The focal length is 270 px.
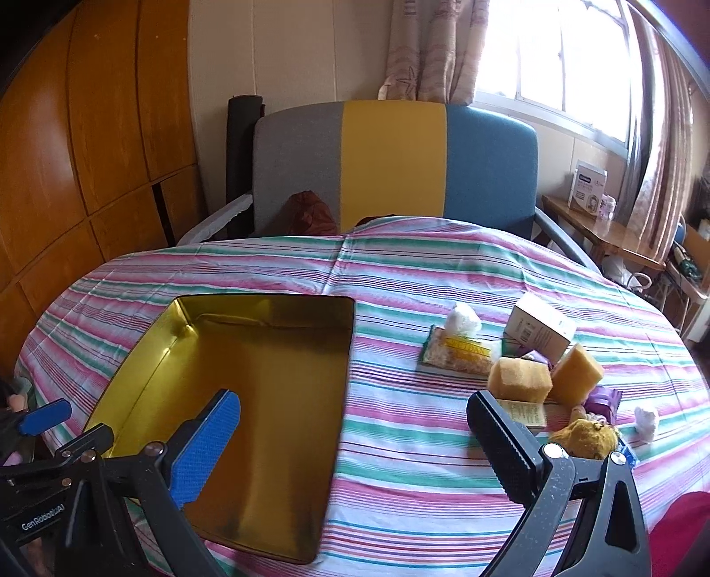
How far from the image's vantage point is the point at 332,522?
0.560 ft

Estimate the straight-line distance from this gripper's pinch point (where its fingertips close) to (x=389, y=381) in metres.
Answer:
0.170

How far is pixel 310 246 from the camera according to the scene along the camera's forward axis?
1.730 ft

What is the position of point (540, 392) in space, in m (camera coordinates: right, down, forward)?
(0.187, 0.081, 0.217)

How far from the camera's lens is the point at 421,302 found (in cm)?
39.9

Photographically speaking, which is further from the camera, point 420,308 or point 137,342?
point 420,308

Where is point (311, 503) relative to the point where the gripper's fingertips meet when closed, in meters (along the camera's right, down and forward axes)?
(-0.036, 0.126, 0.057)

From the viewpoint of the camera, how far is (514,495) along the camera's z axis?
2.40 inches

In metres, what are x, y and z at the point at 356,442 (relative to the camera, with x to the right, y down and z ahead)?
(0.004, 0.122, 0.232)

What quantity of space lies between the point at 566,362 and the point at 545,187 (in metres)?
1.224

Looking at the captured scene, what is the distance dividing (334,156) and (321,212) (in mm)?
223

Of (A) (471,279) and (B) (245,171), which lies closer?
(A) (471,279)

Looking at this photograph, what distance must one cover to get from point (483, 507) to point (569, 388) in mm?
171

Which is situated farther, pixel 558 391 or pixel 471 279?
pixel 471 279

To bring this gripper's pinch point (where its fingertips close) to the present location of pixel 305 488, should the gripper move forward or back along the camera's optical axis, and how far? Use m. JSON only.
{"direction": "forward", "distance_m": 0.069}

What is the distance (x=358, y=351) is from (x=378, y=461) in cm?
13.7

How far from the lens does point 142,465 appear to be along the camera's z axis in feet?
0.176

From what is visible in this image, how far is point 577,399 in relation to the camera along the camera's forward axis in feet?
0.732

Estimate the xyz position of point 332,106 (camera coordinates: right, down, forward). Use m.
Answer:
(-0.076, -0.766, 0.811)

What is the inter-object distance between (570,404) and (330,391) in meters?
0.286

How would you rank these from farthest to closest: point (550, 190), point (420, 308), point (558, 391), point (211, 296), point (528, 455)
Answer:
point (550, 190) → point (420, 308) → point (211, 296) → point (558, 391) → point (528, 455)

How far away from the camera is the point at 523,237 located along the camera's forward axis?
0.865 m

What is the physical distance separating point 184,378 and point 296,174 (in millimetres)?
880

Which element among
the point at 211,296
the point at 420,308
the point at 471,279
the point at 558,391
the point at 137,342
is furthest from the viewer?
the point at 471,279

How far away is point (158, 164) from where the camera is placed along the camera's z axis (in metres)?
0.905

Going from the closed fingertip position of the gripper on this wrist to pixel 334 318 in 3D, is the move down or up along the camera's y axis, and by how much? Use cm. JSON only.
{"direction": "up", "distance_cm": 2.7}

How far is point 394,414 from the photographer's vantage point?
257mm
